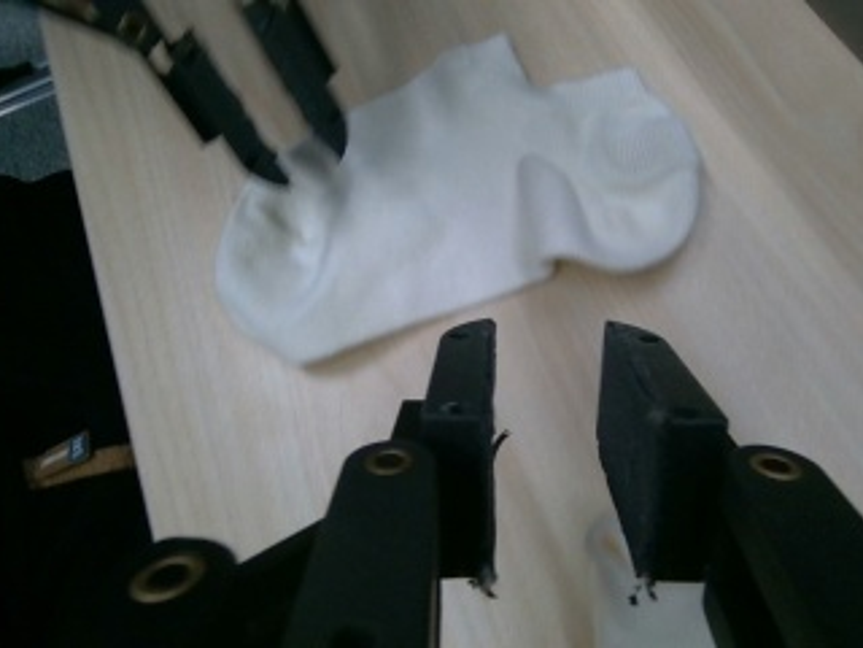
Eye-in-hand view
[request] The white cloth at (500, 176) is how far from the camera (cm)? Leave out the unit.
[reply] 18.9
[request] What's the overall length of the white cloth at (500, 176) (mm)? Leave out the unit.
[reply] 154
